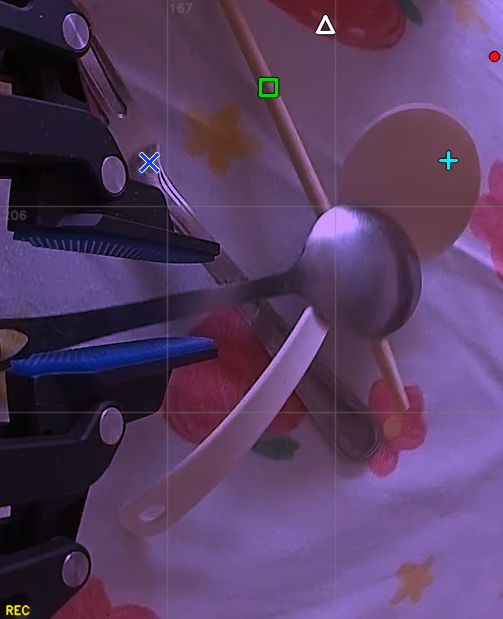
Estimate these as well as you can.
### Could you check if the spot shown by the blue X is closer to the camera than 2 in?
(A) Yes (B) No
(B)

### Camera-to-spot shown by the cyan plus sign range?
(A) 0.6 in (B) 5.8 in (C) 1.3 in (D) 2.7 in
(B)

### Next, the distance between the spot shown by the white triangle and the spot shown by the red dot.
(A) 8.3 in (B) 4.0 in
(B)

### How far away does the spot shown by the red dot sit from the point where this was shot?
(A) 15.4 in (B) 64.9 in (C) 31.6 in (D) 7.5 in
(D)

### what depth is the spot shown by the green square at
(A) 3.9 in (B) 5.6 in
(B)

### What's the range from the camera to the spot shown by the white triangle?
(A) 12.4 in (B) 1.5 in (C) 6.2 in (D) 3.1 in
(C)

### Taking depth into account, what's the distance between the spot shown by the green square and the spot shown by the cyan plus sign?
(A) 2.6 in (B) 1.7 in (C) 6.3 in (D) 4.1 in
(A)

